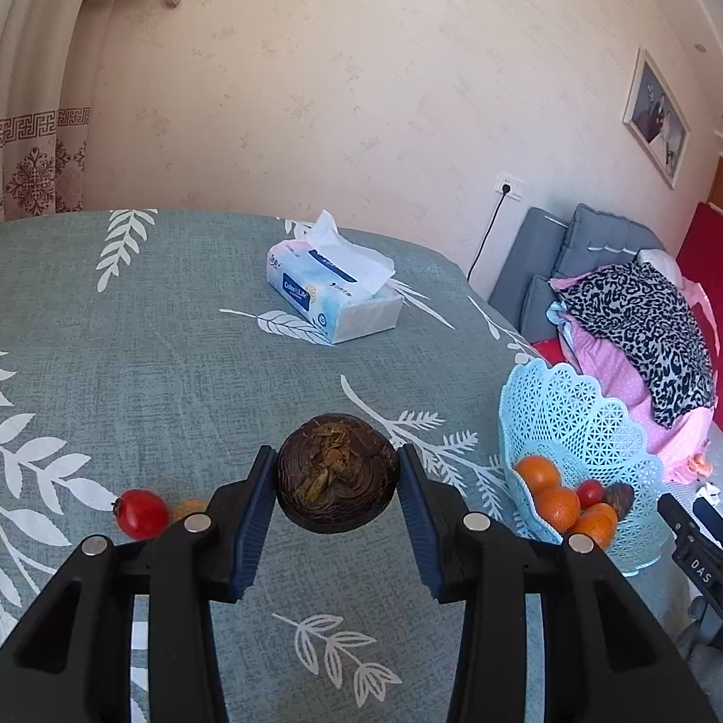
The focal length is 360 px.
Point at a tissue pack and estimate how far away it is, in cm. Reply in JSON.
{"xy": [329, 297], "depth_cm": 31.4}
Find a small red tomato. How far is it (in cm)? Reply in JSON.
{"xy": [141, 513], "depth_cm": 14.9}
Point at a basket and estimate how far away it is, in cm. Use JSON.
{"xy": [555, 413], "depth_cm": 31.0}
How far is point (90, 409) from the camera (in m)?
0.20
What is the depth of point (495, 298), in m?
1.57
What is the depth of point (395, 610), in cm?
16.4
